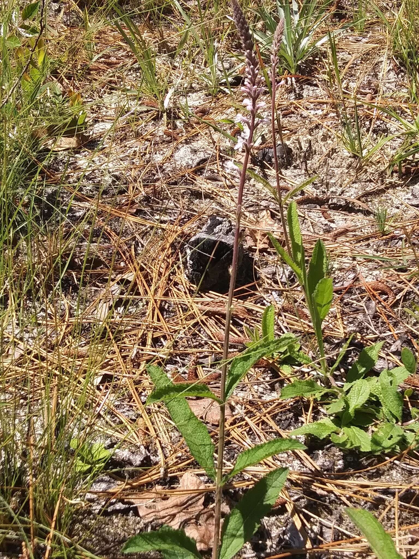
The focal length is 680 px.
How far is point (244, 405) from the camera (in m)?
0.70
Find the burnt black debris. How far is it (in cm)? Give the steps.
Pixel: (212, 255)
Opposite edges: (204, 290), (220, 217)
Size in pixels = √((220 − 204)² + (290 − 217)²) = 75 px
Actual size ≈ 9.0 cm
Distance = focal length × actual size / size in pixels = 680 × 9.0 / 75 = 81.6 cm
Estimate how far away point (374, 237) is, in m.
0.85
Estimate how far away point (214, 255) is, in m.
0.81
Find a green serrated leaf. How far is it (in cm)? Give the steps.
Pixel: (187, 423)
Opposite edges: (152, 365), (215, 476)
Size in pixels = √((215 − 152)² + (476 − 365)²) = 128 px
Actual size ≈ 11.1 cm
Distance = focal length × actual size / size in pixels = 680 × 11.1 / 128 = 59.0 cm
